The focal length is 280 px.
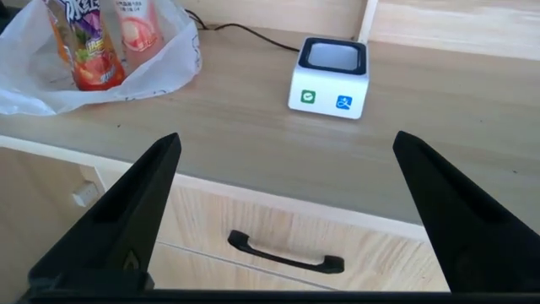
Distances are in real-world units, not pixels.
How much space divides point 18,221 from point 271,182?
1.195m

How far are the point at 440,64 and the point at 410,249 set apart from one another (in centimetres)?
38.5

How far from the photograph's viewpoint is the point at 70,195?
1183 mm

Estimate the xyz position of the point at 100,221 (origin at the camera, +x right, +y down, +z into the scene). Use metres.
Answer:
(-0.045, 0.018, 0.075)

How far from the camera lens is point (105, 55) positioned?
1.150ft

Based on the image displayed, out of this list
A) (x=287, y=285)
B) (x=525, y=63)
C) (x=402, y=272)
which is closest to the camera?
(x=402, y=272)

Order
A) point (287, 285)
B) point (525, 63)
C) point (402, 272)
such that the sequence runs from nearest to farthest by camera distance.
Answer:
point (402, 272) < point (287, 285) < point (525, 63)

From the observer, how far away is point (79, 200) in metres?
1.220

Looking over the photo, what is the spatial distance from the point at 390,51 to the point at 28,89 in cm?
56.1

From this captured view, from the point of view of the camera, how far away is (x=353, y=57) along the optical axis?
0.358 meters

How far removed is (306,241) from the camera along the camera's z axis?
295 mm

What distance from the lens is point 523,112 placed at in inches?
15.53

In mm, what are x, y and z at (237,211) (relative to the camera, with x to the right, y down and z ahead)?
(-33, 59, 284)

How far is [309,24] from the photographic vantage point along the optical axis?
612 millimetres

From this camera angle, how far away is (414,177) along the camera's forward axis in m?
0.110

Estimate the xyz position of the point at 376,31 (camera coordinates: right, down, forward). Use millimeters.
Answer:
(228, -259, 594)

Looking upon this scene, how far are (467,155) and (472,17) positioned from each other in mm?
385

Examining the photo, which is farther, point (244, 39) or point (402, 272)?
point (244, 39)

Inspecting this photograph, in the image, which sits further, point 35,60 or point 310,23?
point 310,23

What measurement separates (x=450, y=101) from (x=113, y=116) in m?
0.460

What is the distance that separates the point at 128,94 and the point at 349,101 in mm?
271

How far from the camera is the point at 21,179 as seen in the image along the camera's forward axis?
3.232 ft
